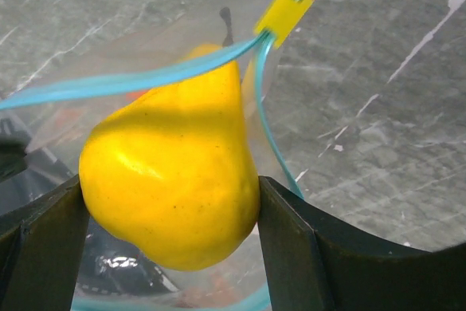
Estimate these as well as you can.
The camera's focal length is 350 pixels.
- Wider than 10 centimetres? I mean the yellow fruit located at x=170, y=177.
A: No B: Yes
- A
